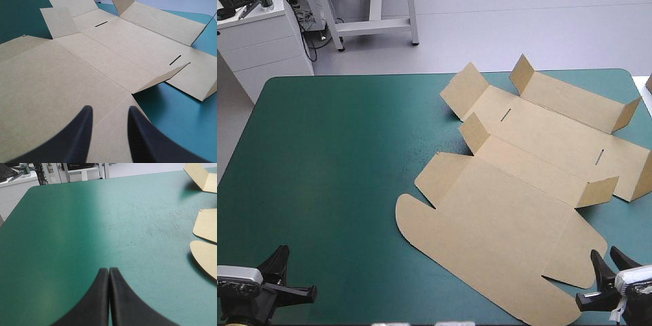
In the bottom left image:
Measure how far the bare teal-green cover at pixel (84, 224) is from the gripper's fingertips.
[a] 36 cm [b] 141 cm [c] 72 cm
a

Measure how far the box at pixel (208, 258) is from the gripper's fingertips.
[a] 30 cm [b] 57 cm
a

